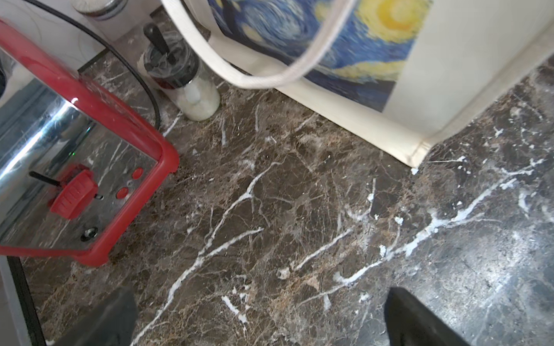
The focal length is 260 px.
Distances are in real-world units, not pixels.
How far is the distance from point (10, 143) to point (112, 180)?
96 millimetres

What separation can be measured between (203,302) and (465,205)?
0.332m

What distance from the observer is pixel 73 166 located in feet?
0.780

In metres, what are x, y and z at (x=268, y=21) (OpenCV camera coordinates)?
(-0.009, -0.146, 0.256)

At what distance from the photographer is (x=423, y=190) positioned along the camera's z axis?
331 millimetres

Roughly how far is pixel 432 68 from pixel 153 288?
378 millimetres

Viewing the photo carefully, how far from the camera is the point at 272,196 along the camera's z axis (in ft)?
1.142

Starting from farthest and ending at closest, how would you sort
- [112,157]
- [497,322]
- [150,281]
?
[150,281]
[497,322]
[112,157]

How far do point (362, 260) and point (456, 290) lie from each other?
0.321ft

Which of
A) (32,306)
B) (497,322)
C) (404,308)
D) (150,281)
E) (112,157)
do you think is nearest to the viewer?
(404,308)

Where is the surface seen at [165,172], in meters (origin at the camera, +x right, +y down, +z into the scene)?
(-0.152, -0.001, 0.343)

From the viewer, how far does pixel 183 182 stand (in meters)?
0.368

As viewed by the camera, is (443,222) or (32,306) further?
(32,306)

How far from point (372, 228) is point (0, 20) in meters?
0.466

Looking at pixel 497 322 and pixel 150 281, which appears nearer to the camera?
pixel 497 322

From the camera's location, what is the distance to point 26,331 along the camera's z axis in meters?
0.375

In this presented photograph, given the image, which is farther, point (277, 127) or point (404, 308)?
point (277, 127)

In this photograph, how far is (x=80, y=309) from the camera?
1.115 feet

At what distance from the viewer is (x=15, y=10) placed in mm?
358

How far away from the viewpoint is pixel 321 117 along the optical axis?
0.368 metres

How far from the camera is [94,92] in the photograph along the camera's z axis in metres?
0.249

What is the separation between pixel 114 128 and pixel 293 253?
0.794 feet

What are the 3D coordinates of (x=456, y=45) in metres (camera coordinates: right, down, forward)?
(0.124, -0.084, 0.182)
